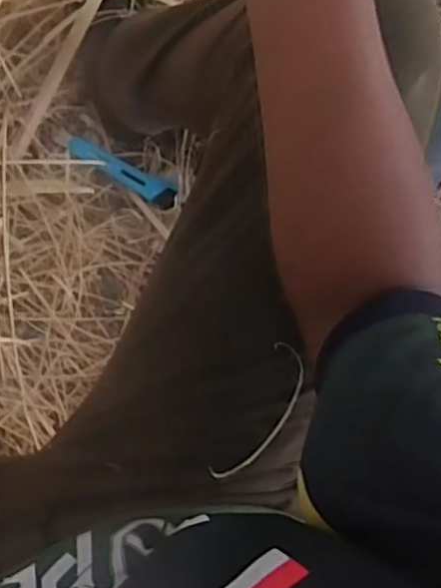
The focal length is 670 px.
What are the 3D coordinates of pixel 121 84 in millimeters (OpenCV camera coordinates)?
(-102, -211, 692)

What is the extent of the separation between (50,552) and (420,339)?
0.728ft

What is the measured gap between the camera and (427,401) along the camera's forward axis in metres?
0.279

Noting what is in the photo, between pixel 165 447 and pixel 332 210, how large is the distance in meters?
0.192

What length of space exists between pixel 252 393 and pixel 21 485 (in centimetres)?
16.6

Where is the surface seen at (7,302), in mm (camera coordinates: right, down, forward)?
(-239, 10, 737)

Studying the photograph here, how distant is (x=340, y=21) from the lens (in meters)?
0.313

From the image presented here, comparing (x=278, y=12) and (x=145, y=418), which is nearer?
(x=278, y=12)

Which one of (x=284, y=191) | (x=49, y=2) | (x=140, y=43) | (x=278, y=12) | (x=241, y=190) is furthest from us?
(x=49, y=2)

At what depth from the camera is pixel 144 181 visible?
2.580 ft

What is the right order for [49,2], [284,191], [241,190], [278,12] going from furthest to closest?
[49,2] → [241,190] → [284,191] → [278,12]

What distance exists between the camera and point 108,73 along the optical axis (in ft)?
2.290

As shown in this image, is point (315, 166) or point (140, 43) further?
point (140, 43)

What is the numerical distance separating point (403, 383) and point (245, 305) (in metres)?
0.145

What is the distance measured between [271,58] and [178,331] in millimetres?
181

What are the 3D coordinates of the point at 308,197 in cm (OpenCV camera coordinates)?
(4.4, -4.9, 34.8)

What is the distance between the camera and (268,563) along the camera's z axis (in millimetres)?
262

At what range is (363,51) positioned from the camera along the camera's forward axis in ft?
1.049

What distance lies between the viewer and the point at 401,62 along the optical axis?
41.5 centimetres

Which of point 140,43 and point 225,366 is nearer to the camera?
point 225,366

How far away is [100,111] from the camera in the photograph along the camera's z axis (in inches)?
32.27

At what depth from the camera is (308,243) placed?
0.357m

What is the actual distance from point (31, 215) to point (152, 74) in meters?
0.225
